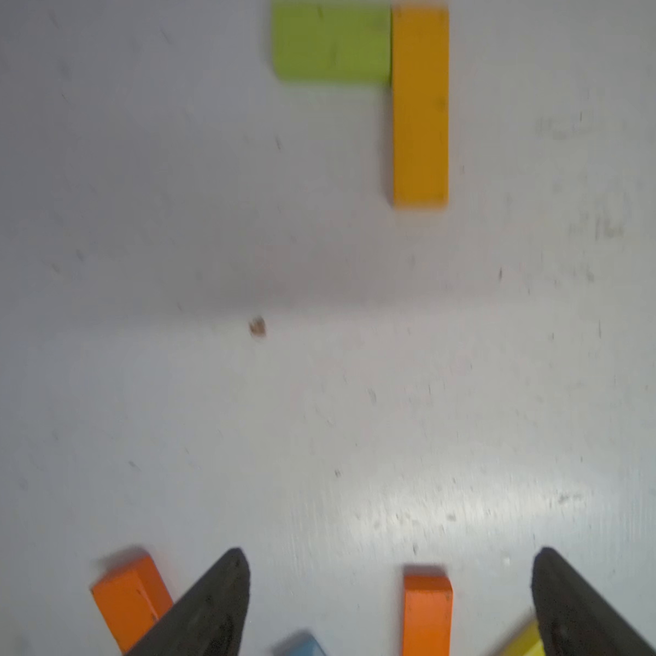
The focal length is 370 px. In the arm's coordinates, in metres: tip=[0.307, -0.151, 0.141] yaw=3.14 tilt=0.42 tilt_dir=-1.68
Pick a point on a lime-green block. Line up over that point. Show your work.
Lime-green block: pixel (329, 39)
Going straight down, the gripper lands at: (361, 427)
Gap right in the picture ≈ -0.015 m
Gap up in the picture ≈ 0.194 m
Picture right, in the arm's axes = (cos(yaw), sin(yaw)) = (cos(3.14), sin(3.14)) = (-1.000, 0.002)
Picture up, in the arm's axes = (-sin(yaw), cos(yaw)) = (-0.002, -1.000)
Move = gap right × picture right + gap up × picture up = -0.015 × (-1.000, 0.002) + 0.194 × (-0.002, -1.000) = (0.015, -0.194) m
Goal = tip + move = (0.307, -0.151) + (0.015, -0.194) = (0.322, -0.345) m
Distance to move = √(0.015² + (-0.194)²) = 0.195 m
Lined up already (within 0.02 m)? 0.195 ≥ 0.02, so no
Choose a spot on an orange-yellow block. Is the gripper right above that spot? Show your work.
Orange-yellow block: pixel (133, 597)
Going straight down, the gripper lands at: (361, 427)
Gap right in the picture ≈ -0.134 m
Gap up in the picture ≈ -0.090 m
Picture right, in the arm's axes = (cos(yaw), sin(yaw)) = (cos(3.14), sin(3.14)) = (-1.000, 0.002)
Picture up, in the arm's axes = (-sin(yaw), cos(yaw)) = (-0.002, -1.000)
Move = gap right × picture right + gap up × picture up = -0.134 × (-1.000, 0.002) + (-0.090) × (-0.002, -1.000) = (0.134, 0.090) m
Goal = tip + move = (0.307, -0.151) + (0.134, 0.090) = (0.441, -0.061) m
Distance to move = √(0.134² + 0.090²) = 0.161 m
Lined up (within 0.02 m)? 0.161 ≥ 0.02, so no
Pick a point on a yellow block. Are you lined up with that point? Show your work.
Yellow block: pixel (421, 23)
Going straight down, the gripper lands at: (361, 427)
Gap right in the picture ≈ 0.031 m
Gap up in the picture ≈ 0.200 m
Picture right, in the arm's axes = (cos(yaw), sin(yaw)) = (cos(3.14), sin(3.14)) = (-1.000, 0.002)
Picture up, in the arm's axes = (-sin(yaw), cos(yaw)) = (-0.002, -1.000)
Move = gap right × picture right + gap up × picture up = 0.031 × (-1.000, 0.002) + 0.200 × (-0.002, -1.000) = (-0.031, -0.200) m
Goal = tip + move = (0.307, -0.151) + (-0.031, -0.200) = (0.276, -0.351) m
Distance to move = √((-0.031)² + (-0.200)²) = 0.202 m
Lined up (within 0.02 m)? 0.202 ≥ 0.02, so no
